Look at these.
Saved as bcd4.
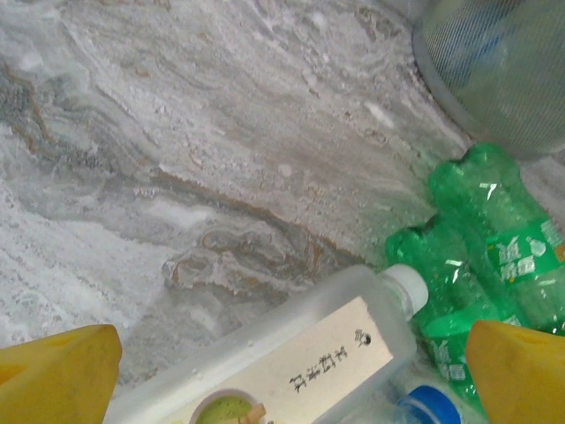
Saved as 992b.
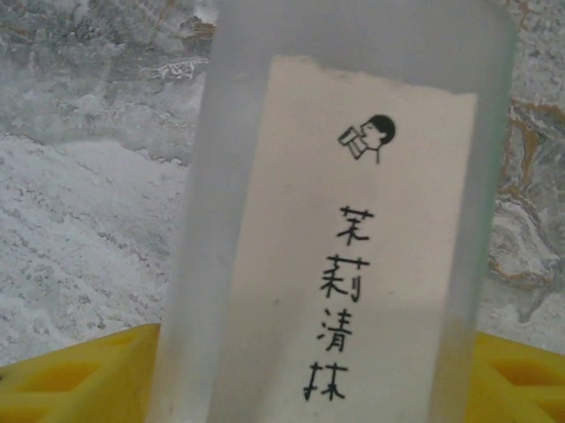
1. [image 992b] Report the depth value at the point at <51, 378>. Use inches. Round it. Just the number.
3
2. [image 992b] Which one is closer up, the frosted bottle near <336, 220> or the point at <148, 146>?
frosted bottle near <336, 220>
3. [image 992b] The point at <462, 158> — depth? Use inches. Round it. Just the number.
3
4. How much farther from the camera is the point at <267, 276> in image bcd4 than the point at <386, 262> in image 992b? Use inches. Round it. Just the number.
6
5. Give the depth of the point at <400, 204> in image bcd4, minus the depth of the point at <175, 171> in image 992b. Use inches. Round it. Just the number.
6
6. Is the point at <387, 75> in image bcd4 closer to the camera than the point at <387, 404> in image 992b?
No.
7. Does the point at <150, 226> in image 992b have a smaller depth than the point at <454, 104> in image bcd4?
Yes.
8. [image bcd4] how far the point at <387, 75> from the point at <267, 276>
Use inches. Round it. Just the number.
9
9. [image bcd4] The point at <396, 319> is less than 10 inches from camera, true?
Yes.
